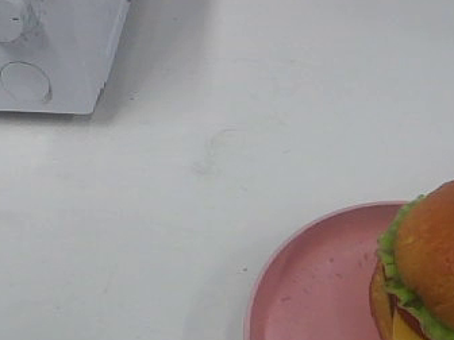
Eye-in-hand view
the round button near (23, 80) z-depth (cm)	50.0
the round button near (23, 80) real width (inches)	1.4
